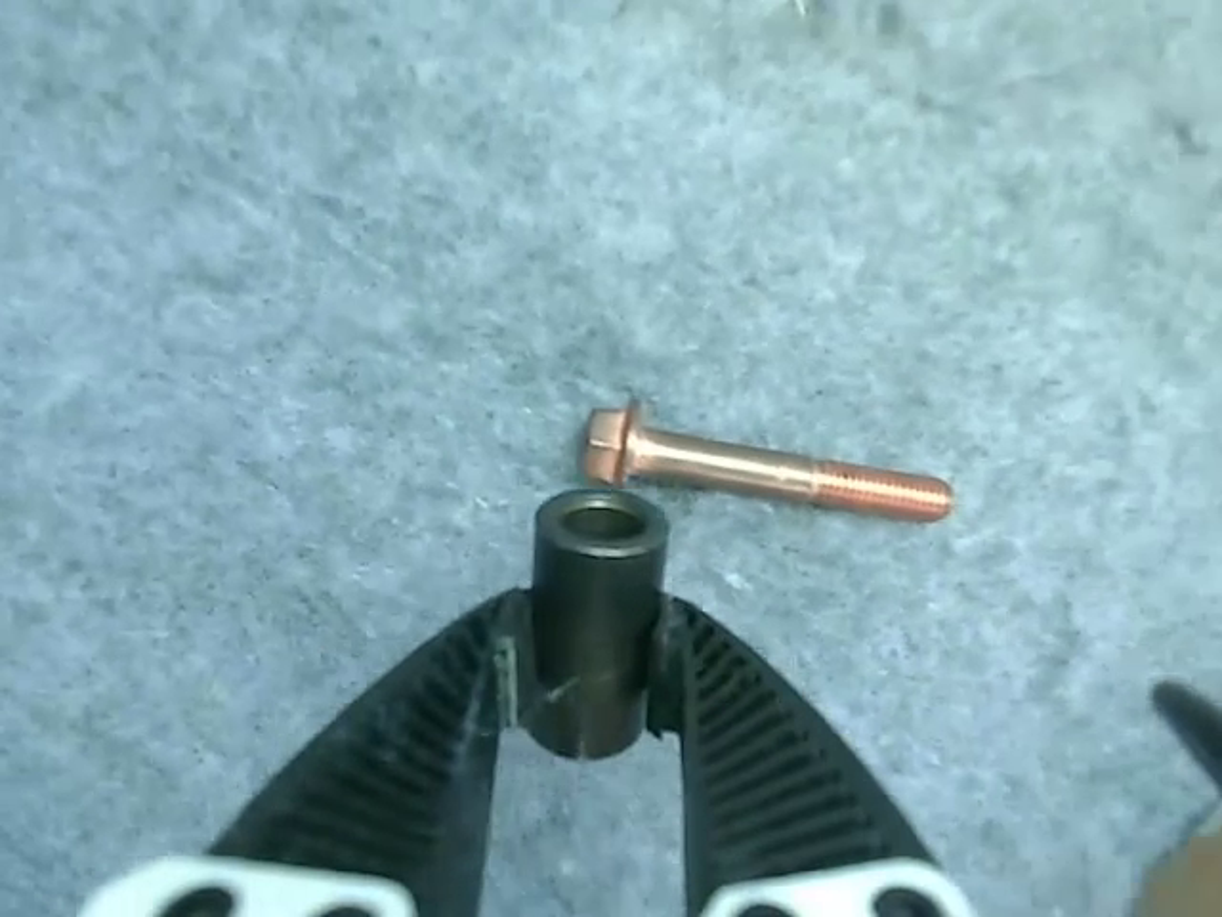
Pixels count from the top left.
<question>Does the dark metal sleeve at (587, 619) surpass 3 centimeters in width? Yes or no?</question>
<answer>No</answer>
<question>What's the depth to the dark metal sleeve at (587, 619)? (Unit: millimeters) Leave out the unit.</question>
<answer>108</answer>
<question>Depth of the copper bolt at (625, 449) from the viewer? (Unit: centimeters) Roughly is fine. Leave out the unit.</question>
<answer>17</answer>
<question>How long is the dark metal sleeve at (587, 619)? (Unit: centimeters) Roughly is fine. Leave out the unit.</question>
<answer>4</answer>
